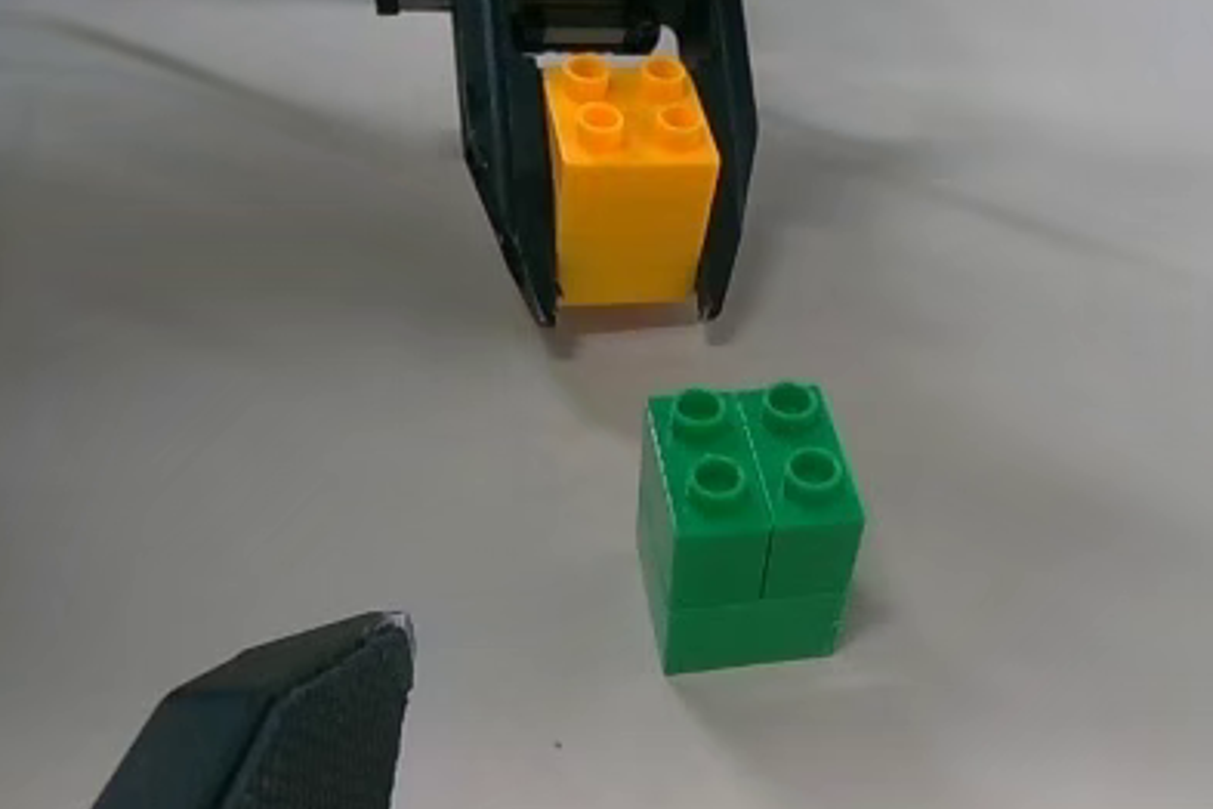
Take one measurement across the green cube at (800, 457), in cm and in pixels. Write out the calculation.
Physical span ~ 3.3 cm
Edges: (791, 380), (818, 594)
Apparent span = sqrt((818 - 791)**2 + (594 - 380)**2) = 216 px
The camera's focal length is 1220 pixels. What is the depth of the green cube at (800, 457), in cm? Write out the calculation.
Depth = focal length * physical span / apparent span = 1220 * 3.3 / 216 = 18.6 cm
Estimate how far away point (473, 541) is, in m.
0.21
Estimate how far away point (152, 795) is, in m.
0.07
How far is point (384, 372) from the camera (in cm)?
23.5
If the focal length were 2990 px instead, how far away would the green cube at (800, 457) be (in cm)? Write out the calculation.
Depth = focal length * physical span / apparent span = 2990 * 3.3 / 216 = 45.7 cm
